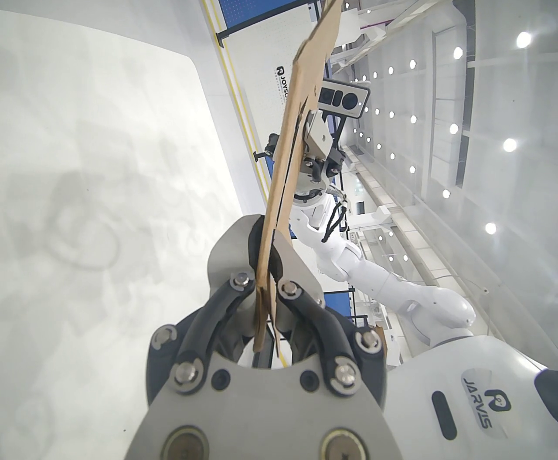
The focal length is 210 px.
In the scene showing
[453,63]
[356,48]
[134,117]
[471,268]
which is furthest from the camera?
[356,48]

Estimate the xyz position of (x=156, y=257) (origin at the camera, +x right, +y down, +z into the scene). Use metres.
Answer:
(-0.168, 0.036, 0.316)

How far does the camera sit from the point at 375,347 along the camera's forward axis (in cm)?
6.8

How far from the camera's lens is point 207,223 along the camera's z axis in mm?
475

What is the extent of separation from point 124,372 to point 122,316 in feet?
0.213

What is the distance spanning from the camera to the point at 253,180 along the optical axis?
2898 millimetres

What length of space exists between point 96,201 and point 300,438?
0.956 feet

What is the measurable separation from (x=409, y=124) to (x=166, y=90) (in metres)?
6.067

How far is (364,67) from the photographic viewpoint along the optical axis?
18.377 ft

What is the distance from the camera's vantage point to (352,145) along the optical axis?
6.692 metres

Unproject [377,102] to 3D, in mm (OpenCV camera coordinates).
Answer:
(3108, -3696, 5664)

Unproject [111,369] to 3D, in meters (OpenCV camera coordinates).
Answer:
(-0.174, 0.152, 0.221)

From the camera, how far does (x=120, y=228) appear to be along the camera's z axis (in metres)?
0.262

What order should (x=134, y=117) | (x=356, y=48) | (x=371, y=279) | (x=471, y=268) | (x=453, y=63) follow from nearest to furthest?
(x=134, y=117) < (x=371, y=279) < (x=453, y=63) < (x=471, y=268) < (x=356, y=48)

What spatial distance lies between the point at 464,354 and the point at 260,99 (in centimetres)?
306.8

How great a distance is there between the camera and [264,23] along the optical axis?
2.229 meters

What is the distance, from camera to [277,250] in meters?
0.108

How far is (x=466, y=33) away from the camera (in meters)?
2.833

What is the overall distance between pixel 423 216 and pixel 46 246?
6.132 m

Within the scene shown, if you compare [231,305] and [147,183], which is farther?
[147,183]

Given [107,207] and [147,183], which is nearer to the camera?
[107,207]

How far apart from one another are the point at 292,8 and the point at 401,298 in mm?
3051

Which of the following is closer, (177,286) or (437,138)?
(177,286)
